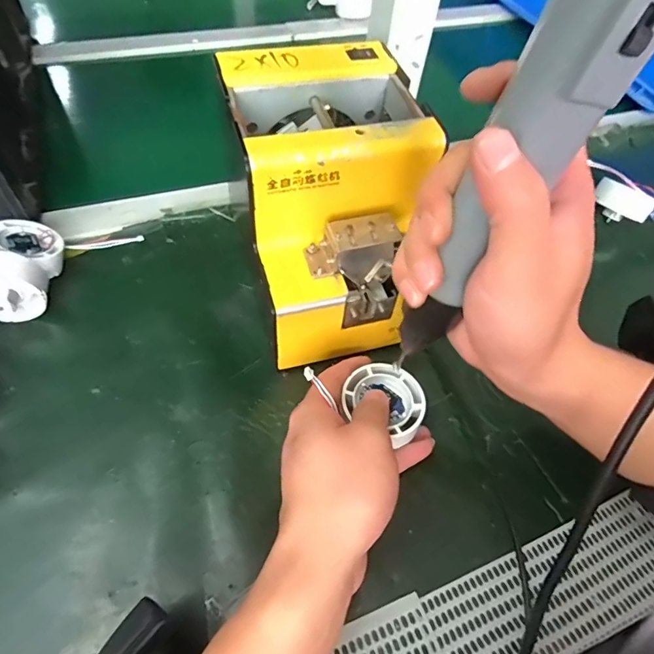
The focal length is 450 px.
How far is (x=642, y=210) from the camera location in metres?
0.447

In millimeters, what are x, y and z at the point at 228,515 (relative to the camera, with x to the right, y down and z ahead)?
(-60, 114, 272)

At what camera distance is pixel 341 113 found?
0.328 m

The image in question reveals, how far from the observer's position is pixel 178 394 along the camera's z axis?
31.5cm

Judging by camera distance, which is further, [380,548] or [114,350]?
[114,350]

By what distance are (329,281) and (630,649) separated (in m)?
0.417

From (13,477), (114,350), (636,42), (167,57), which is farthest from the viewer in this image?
(167,57)

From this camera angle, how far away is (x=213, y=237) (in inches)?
16.04

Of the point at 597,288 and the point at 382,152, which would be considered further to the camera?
the point at 597,288

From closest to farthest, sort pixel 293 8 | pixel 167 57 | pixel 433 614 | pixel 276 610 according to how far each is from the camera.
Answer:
pixel 276 610
pixel 433 614
pixel 167 57
pixel 293 8

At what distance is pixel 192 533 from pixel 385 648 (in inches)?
4.94

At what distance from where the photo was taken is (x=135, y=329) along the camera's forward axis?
0.349m

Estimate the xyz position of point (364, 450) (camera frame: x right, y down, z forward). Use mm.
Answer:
(19, 62, 223)

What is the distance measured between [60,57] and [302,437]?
23.98 inches

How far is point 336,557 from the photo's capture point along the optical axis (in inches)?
7.85

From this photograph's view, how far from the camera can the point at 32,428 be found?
30.6 cm

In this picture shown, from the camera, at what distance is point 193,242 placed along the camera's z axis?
1.320 feet

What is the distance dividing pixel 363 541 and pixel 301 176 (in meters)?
0.196

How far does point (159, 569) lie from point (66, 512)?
0.070 m

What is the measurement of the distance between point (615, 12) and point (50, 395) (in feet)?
1.200

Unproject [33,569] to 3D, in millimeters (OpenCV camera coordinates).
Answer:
(-167, 138, 255)

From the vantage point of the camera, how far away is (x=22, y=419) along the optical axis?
310 mm

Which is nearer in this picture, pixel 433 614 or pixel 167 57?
pixel 433 614
